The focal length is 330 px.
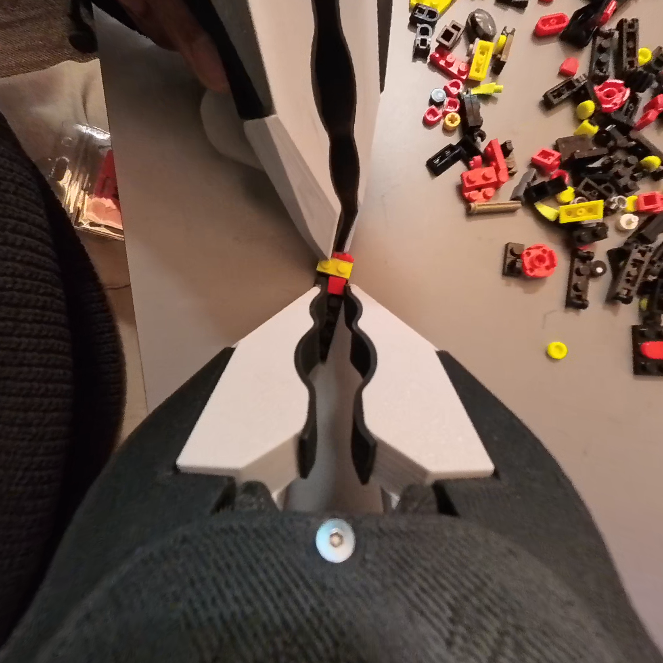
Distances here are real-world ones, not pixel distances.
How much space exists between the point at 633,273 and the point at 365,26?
15.8 cm

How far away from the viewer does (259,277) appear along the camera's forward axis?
0.532ft

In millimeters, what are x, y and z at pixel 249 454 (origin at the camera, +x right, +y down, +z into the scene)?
(-17, 25, 68)

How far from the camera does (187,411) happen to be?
0.077m

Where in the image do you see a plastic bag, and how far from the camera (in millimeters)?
[84, 179], 211 millimeters

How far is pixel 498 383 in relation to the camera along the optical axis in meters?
0.157

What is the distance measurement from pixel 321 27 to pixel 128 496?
0.145m

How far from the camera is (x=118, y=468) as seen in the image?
6.6 centimetres

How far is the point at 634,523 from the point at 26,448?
0.887 feet

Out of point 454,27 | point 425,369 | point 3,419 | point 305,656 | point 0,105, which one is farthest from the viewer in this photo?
point 0,105

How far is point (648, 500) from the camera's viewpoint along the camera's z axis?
0.501ft

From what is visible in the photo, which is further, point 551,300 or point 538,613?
point 551,300

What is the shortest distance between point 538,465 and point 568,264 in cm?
13.5

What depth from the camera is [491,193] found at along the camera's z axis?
156 mm

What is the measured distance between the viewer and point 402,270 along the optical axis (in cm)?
16.1

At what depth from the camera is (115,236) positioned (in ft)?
0.709

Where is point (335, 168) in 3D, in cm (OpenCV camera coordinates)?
(0.2, -6.9, 13.2)

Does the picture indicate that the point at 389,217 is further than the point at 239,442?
Yes
